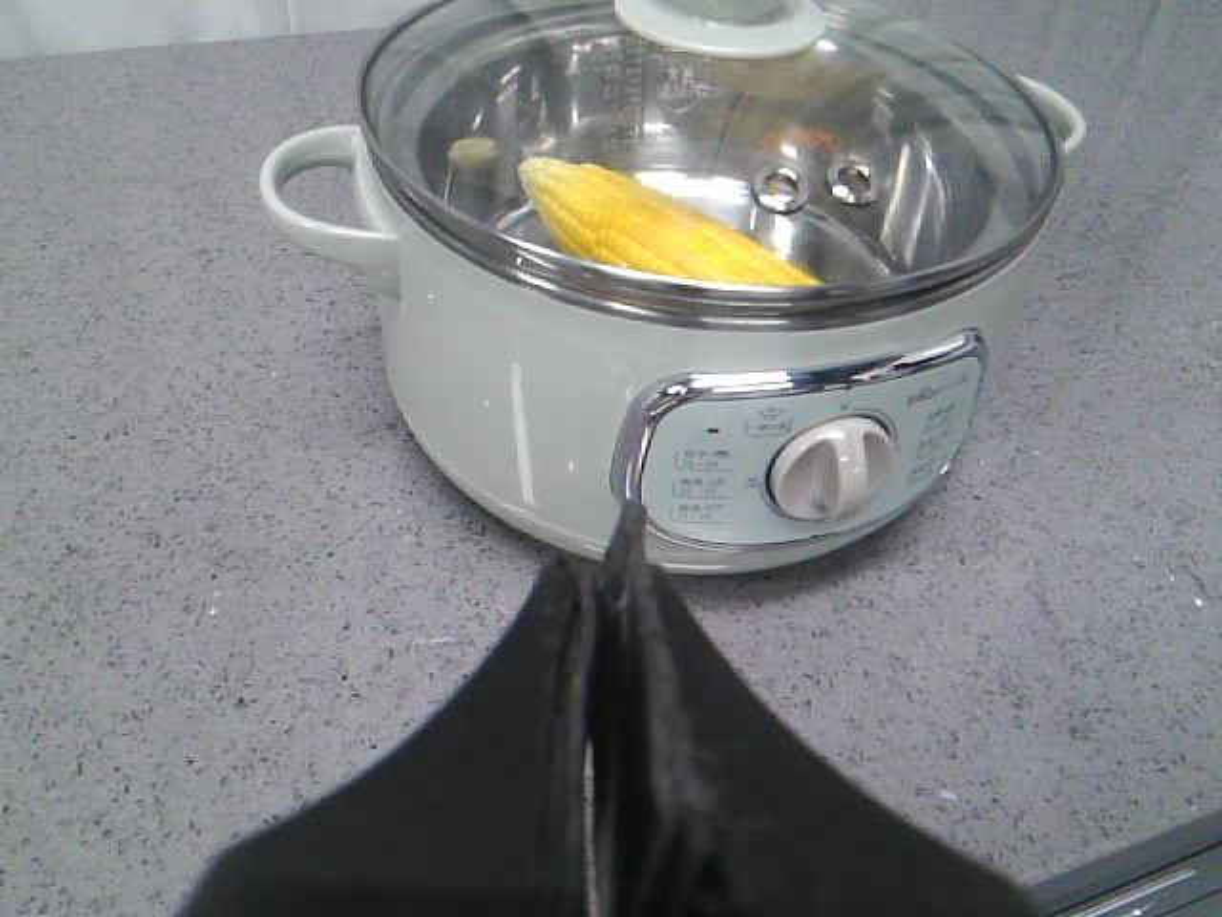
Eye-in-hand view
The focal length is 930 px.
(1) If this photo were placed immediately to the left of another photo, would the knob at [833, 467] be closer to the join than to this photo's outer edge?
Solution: yes
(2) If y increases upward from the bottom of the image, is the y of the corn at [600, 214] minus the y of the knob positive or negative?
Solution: positive
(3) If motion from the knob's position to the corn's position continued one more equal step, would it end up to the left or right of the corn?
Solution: left
